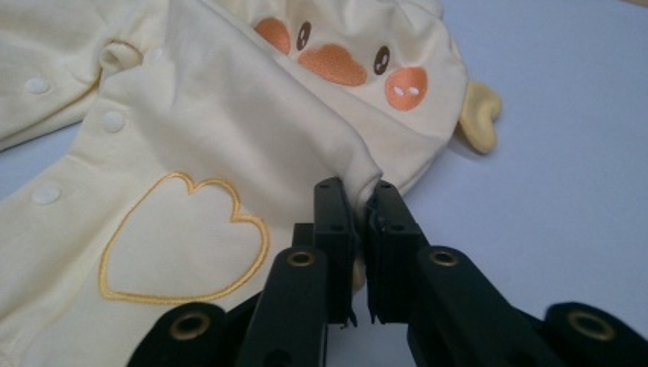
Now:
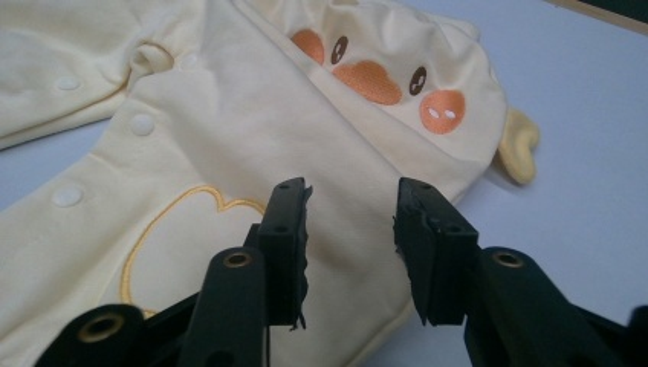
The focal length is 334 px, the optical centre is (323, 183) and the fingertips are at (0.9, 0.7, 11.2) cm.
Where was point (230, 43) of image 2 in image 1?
[192, 34]
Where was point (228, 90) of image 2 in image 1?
[193, 82]
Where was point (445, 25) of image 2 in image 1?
[405, 3]
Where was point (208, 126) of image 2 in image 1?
[176, 119]
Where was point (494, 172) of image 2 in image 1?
[457, 142]
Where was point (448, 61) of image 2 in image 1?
[409, 39]
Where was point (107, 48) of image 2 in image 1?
[74, 46]
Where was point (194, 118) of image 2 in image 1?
[163, 112]
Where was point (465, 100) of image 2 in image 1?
[427, 76]
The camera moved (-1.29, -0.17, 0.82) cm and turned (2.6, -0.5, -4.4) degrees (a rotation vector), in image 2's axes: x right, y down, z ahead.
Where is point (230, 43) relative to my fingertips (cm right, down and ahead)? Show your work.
Same point in image 1: (192, 34)
Lens distortion: small
With the camera's turn undone = (192, 34) rotated by (-2.6, 0.5, 4.4) degrees = (209, 43)
Shift in x = 209 - 230 = -21 px
Pixels from centre = 209 - 323 = -114 px
Depth = (focal length * move right - pixels from centre * move ahead) / shift = (334 * (-1.29) - (-114) * 0.82) / (-21) = (-430.86 - (-93.48)) / (-21) = -337.38 / (-21) = 16.1 cm
Right of the camera = (x - centre x) * depth / focal length = (230 - 323) * 16.1 / 334 = -4.5 cm
Down from the camera = (y - centre y) * depth / focal length = (43 - 183) * 16.1 / 334 = -6.7 cm
From the fingertips = (right, down, depth) - fingertips = (-4.5, -6.7, 16.1) - (0.9, 0.7, 11.2) = (-5.4, -7.4, 4.9) cm
Would closing now pinch that exact spot? no
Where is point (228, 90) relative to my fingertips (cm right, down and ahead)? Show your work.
Same point in image 1: (193, 82)
Lens distortion: small
With the camera's turn undone = (193, 82) rotated by (-2.6, 0.5, 4.4) degrees = (205, 89)
Shift in x = 205 - 228 = -23 px
Pixels from centre = 205 - 323 = -118 px
Depth = (focal length * move right - pixels from centre * move ahead) / shift = (334 * (-1.29) - (-118) * 0.82) / (-23) = (-430.86 - (-96.76)) / (-23) = -334.1 / (-23) = 14.5 cm
Right of the camera = (x - centre x) * depth / focal length = (228 - 323) * 14.5 / 334 = -4.1 cm
Down from the camera = (y - centre y) * depth / focal length = (90 - 183) * 14.5 / 334 = -4.0 cm
From the fingertips = (right, down, depth) - fingertips = (-4.1, -4.0, 14.5) - (0.9, 0.7, 11.2) = (-5.0, -4.7, 3.3) cm
Would closing now pinch that exact spot? no
